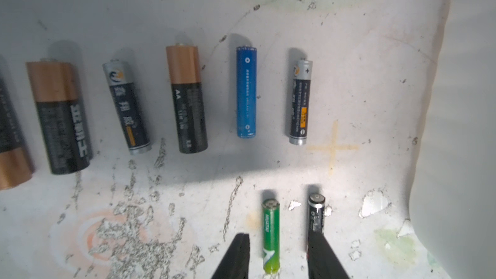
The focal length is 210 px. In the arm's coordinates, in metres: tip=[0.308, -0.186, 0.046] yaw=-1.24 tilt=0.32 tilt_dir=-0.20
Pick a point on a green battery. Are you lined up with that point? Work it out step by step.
Green battery: pixel (271, 235)
Spot straight below the gripper: (271, 188)
Gap right in the picture ≈ -0.001 m
Gap up in the picture ≈ -0.023 m
Picture right, in the arm's axes = (cos(yaw), sin(yaw)) = (cos(-1.24), sin(-1.24)) = (0.325, -0.946)
Picture up, in the arm's axes = (-sin(yaw), cos(yaw)) = (0.946, 0.325)
Move = gap right · picture right + gap up · picture up = -0.001 · (0.325, -0.946) + (-0.023) · (0.946, 0.325) = (-0.022, -0.007) m
Goal = tip + move = (0.308, -0.186) + (-0.022, -0.007) = (0.286, -0.193) m
Length of the move = √((-0.022)² + (-0.007)²) = 0.023 m
Lined up (within 0.02 m)? 0.023 ≥ 0.02, so no
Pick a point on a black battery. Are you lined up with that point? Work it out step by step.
Black battery: pixel (316, 212)
Spot straight below the gripper: (271, 188)
Gap right in the picture ≈ 0.026 m
Gap up in the picture ≈ -0.011 m
Picture right, in the arm's axes = (cos(yaw), sin(yaw)) = (cos(-1.24), sin(-1.24)) = (0.325, -0.946)
Picture up, in the arm's axes = (-sin(yaw), cos(yaw)) = (0.946, 0.325)
Move = gap right · picture right + gap up · picture up = 0.026 · (0.325, -0.946) + (-0.011) · (0.946, 0.325) = (-0.002, -0.028) m
Goal = tip + move = (0.308, -0.186) + (-0.002, -0.028) = (0.306, -0.214) m
Length of the move = √((-0.002)² + (-0.028)²) = 0.028 m
Lined up (within 0.02 m)? 0.028 ≥ 0.02, so no
